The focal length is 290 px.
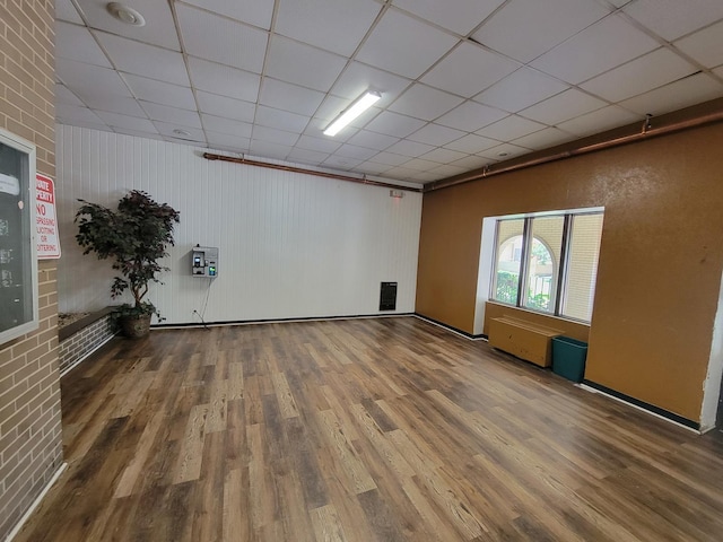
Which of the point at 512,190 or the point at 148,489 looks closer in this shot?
the point at 148,489

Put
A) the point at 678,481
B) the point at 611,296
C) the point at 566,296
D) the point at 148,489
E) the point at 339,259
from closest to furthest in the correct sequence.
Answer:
the point at 148,489 < the point at 678,481 < the point at 611,296 < the point at 566,296 < the point at 339,259

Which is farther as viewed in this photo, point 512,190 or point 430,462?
point 512,190

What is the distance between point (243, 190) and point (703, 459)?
6162mm

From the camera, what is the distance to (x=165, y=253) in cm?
455

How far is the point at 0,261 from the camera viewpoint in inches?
50.4

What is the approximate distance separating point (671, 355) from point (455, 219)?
3.51 meters

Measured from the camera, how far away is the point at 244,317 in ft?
17.3

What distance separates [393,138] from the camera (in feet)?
12.8

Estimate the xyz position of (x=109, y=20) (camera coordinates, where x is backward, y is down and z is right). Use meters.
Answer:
(-2.04, -1.76, -1.77)

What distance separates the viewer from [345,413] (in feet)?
8.53

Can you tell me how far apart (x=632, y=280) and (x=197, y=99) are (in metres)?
5.05

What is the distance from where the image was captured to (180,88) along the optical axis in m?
2.92

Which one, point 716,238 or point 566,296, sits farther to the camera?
point 566,296

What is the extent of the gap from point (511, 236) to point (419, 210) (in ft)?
7.08

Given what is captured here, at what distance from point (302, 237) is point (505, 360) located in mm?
3958

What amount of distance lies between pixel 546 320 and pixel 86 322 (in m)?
6.06

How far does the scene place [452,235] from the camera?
5660 mm

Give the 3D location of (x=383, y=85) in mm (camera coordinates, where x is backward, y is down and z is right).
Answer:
(-2670, -1705, 202)

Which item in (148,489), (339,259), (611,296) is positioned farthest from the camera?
(339,259)

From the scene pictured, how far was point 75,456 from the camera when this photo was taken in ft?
6.25

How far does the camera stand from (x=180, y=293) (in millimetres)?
4801

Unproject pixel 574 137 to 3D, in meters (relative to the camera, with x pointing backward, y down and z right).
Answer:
(-3.52, -1.62, 2.58)
